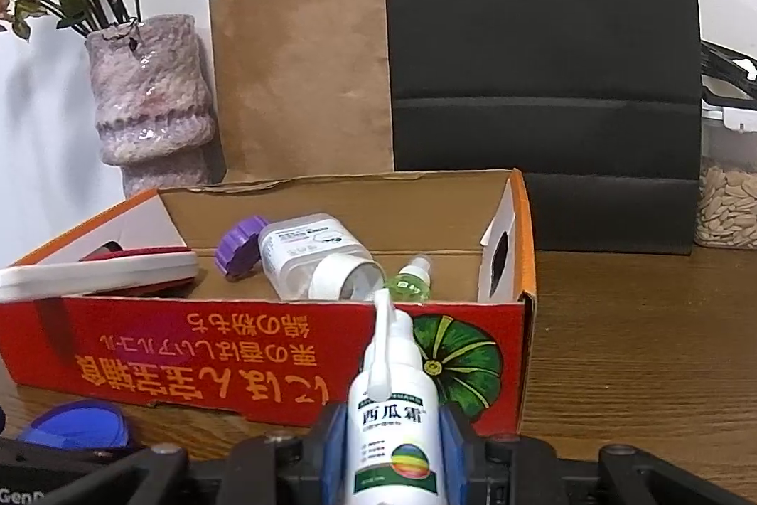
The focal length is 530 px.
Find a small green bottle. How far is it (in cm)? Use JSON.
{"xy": [410, 279], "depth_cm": 31.6}
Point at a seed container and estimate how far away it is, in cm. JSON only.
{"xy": [747, 187], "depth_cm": 36.5}
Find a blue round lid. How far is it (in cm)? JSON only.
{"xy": [75, 426], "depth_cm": 22.3}
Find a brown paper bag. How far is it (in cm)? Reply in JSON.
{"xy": [298, 65], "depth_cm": 45.7}
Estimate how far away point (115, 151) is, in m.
0.472
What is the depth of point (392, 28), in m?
0.385
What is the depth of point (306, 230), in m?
0.370
